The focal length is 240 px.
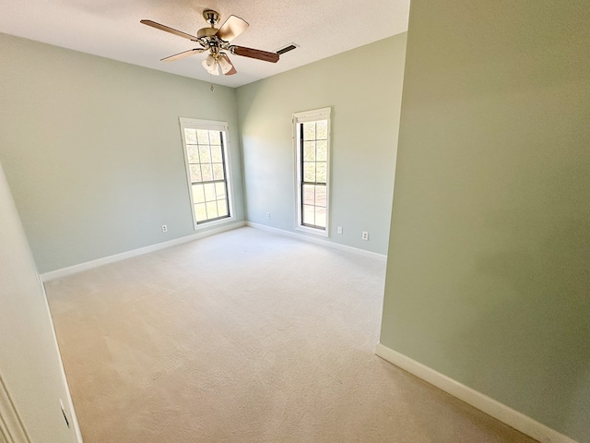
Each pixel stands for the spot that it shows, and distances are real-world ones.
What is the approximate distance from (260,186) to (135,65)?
265 cm

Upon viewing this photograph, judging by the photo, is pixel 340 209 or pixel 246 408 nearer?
pixel 246 408

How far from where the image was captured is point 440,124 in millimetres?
1271

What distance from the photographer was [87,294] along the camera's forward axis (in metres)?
2.71

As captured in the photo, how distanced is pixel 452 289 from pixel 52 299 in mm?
3848

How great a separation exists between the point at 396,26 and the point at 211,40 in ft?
6.46

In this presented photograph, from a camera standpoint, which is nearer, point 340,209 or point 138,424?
point 138,424

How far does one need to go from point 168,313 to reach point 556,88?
3126 mm

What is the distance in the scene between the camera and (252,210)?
518 centimetres

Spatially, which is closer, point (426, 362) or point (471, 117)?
point (471, 117)

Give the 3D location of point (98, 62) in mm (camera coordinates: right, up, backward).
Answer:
(-2595, 2096, -3100)

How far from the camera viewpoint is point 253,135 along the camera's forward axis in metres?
4.66

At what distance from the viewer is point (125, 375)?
1702 millimetres

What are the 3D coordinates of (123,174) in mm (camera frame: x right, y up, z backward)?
(-2546, 693, -3500)

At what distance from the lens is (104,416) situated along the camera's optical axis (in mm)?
1426

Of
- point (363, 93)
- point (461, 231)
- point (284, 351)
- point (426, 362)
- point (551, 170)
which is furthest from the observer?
point (363, 93)

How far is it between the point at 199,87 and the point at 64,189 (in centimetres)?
259

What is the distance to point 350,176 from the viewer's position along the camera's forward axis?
3.52 metres

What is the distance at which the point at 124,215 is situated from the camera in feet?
11.8

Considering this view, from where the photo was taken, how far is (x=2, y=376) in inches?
16.5

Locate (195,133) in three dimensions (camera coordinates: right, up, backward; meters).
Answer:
(-1.82, 1.61, -4.31)

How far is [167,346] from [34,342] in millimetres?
1274

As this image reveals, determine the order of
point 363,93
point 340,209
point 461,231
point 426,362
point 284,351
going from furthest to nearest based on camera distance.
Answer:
point 340,209
point 363,93
point 284,351
point 426,362
point 461,231
